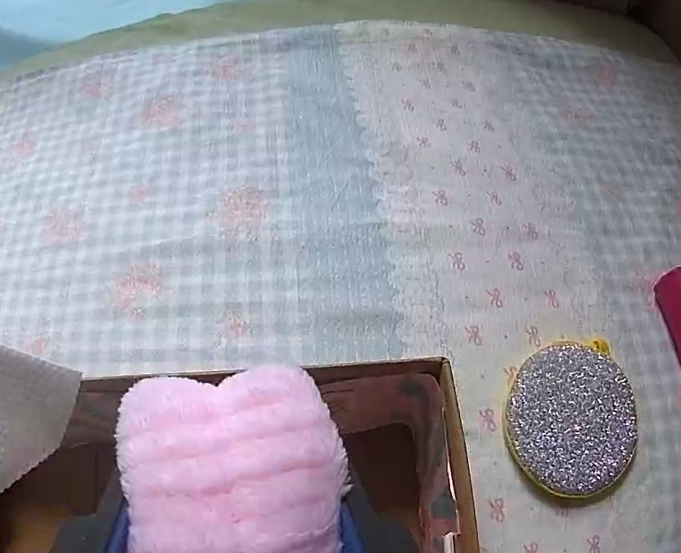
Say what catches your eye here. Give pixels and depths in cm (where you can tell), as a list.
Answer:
- pink fluffy band [235, 513]
- checked bedspread [231, 203]: 41.6 cm
- box [454, 448]: 22.0 cm

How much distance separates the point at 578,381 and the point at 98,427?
325 mm

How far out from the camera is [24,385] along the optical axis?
169 millimetres

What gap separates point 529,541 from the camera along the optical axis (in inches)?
11.07

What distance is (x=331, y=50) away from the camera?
0.522 meters

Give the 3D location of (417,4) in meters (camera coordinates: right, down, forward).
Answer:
(0.117, -0.356, 0.585)

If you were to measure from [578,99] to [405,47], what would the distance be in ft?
0.653

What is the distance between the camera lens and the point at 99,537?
0.074 meters

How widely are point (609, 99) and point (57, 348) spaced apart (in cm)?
61.9

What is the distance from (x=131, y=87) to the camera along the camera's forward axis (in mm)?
504

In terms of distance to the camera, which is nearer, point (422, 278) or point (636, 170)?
point (422, 278)

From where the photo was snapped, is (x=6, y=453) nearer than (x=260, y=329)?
Yes

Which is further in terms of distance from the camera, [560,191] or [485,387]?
[560,191]

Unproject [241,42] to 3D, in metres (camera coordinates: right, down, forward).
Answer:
(-0.102, -0.277, 0.535)

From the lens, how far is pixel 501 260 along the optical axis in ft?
1.267

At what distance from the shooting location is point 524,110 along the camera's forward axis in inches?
18.80

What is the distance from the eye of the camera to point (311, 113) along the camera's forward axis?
0.471 meters

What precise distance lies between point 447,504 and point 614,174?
0.374 meters
